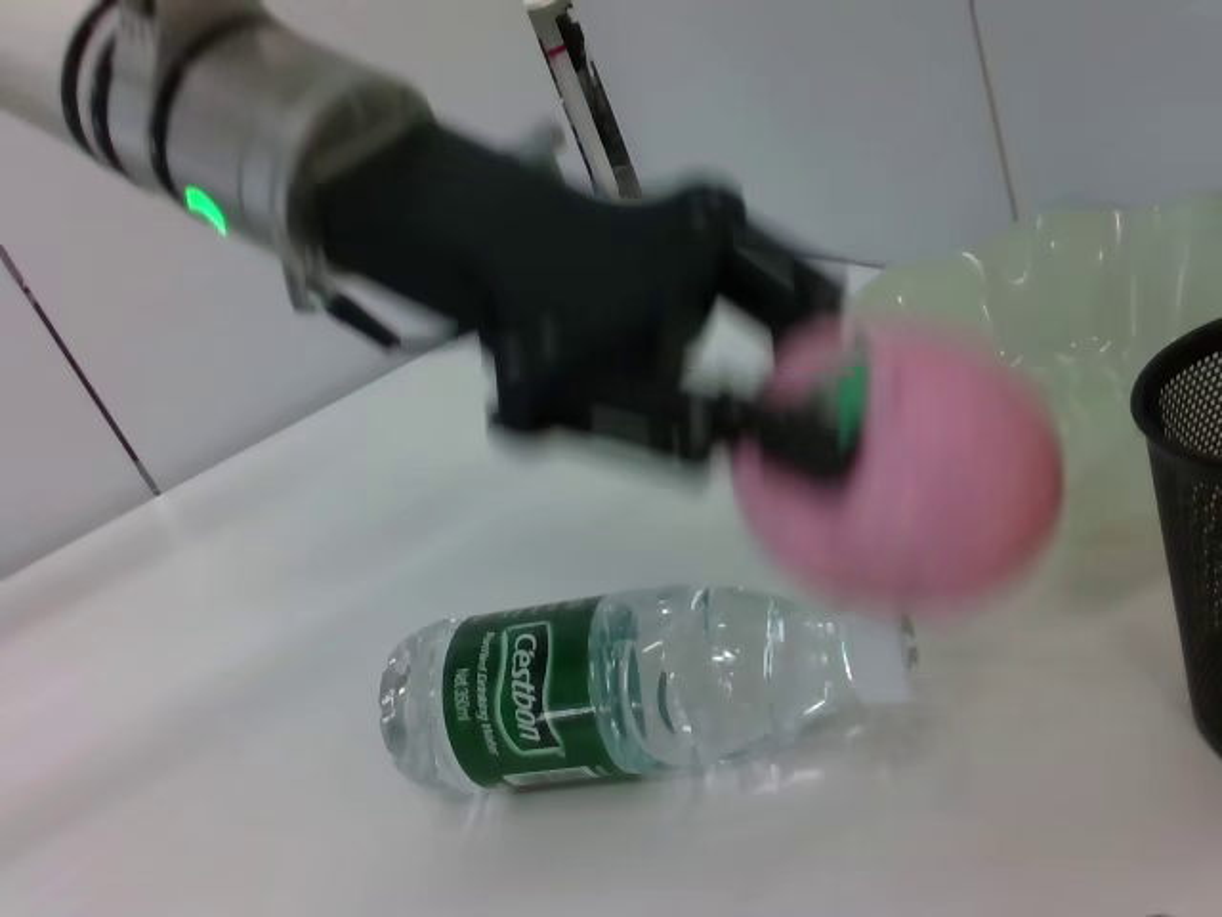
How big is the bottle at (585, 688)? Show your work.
Physical span: about 18.1 cm
Opposite edges: (382, 709), (916, 656)
Span in pixels = sqrt((916 - 382)^2 + (709 - 656)^2) = 537 px
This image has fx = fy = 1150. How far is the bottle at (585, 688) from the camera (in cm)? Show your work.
Distance = focal length * physical span / span in pixels = 1150 * 18.1 / 537 = 38.8 cm
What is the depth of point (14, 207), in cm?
74.1
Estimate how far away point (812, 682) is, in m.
0.360
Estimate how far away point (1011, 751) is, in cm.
35.2
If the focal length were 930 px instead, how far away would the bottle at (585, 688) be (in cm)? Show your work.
Distance = focal length * physical span / span in pixels = 930 * 18.1 / 537 = 31.3 cm
